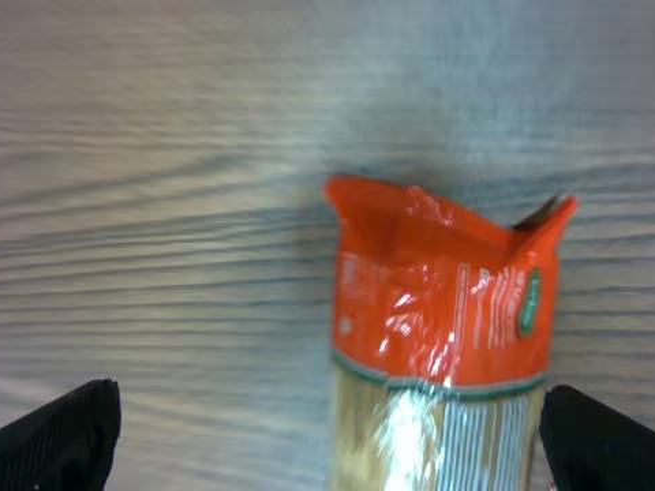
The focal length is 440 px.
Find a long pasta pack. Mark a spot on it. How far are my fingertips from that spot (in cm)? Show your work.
Where the fingertips would meet: at (330, 406), depth ≈ 9.5 cm
Long pasta pack: at (442, 302), depth ≈ 14.3 cm
Forward = object depth - fingertip depth = 14.3 - 9.5 = 4.8 cm
Right of the fingertips ≈ 3.6 cm
Down from the fingertips ≈ -1.6 cm
Total distance = √(forward² + right² + down²) = √(4.8² + 3.6² + (-1.6)²) = 6.2 cm
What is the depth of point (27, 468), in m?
0.068
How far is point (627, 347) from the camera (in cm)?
17.4
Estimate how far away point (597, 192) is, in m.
0.165
